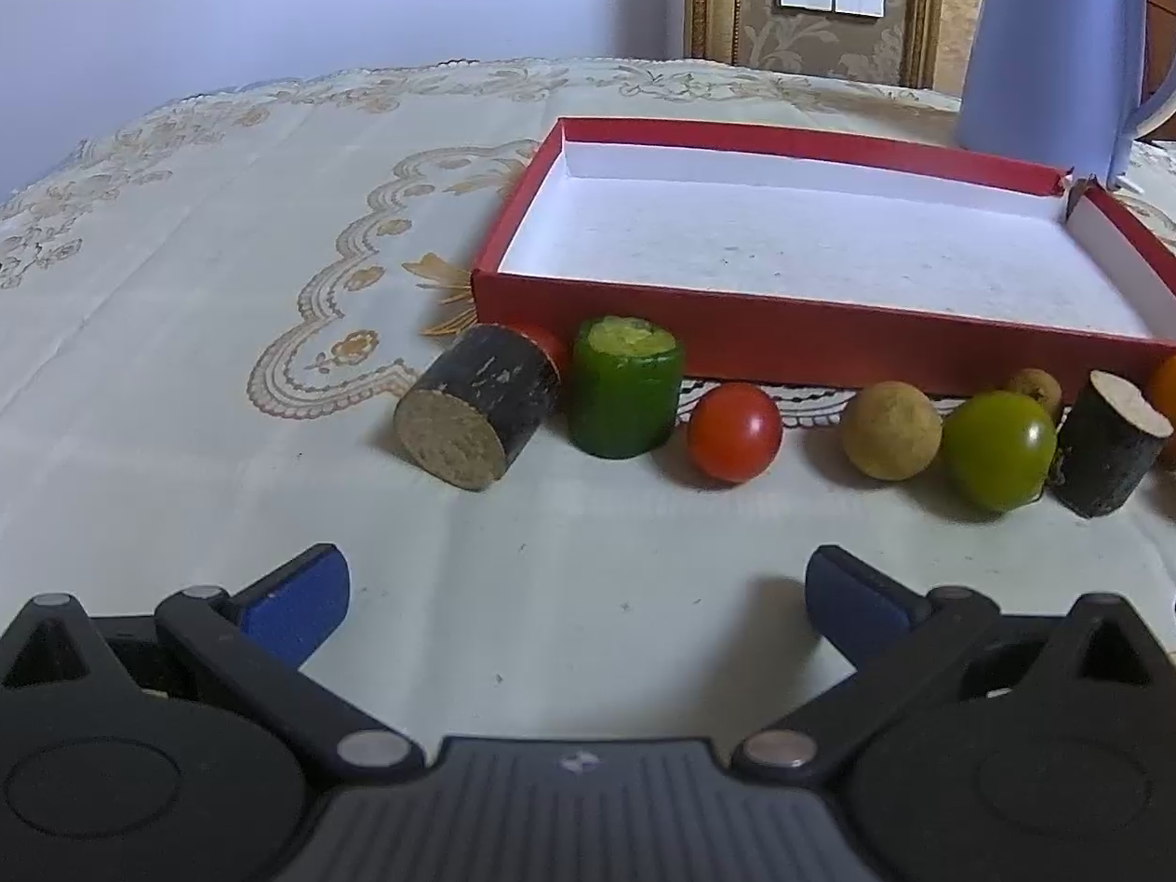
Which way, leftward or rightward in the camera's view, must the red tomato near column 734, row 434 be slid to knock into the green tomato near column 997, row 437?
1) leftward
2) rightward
2) rightward
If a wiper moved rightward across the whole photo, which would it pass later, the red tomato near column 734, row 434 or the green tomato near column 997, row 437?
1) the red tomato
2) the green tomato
2) the green tomato
